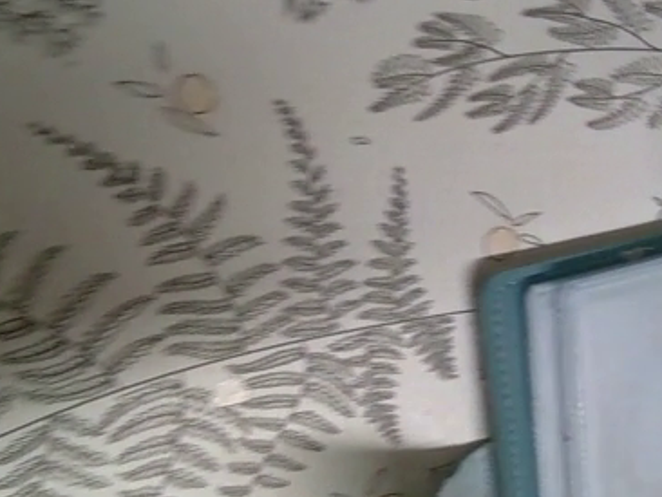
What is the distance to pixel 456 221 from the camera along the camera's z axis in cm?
15.4

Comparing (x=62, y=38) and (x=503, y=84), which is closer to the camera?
(x=62, y=38)

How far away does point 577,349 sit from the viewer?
0.516ft

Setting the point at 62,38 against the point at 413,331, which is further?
the point at 413,331

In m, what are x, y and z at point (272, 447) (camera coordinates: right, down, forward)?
(-0.012, 0.042, 0.147)

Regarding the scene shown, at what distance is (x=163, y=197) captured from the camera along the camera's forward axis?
13.4 cm

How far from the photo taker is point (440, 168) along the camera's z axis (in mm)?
151

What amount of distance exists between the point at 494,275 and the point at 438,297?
0.01 metres

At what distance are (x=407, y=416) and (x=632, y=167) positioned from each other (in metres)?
0.08

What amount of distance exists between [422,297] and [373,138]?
0.118 feet

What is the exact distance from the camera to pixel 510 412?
0.16 m

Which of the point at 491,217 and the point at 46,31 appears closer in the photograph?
the point at 46,31

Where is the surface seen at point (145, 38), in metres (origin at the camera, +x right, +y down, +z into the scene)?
(-0.033, -0.037, 0.130)

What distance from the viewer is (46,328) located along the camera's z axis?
130mm

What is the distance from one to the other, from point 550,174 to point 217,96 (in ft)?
0.25

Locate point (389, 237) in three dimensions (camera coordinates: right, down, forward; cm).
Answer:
(1.3, -0.2, 14.9)

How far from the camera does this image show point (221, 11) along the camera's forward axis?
133 mm

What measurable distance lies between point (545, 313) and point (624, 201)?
0.125 ft

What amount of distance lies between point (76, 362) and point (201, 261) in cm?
2.9

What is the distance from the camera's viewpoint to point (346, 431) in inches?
5.97

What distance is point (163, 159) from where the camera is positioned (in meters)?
0.13
